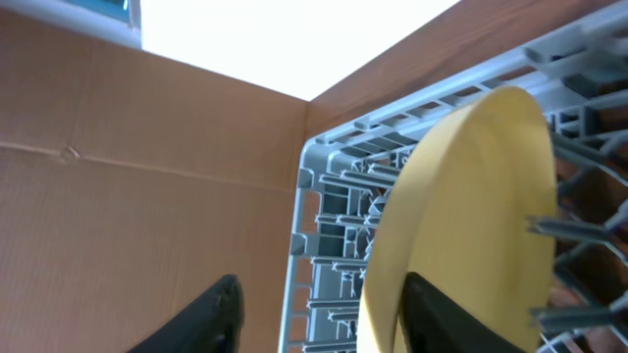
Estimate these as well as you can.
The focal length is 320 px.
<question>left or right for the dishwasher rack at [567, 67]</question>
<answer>right</answer>
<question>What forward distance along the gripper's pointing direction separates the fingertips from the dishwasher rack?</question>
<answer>around 5.6 inches</answer>
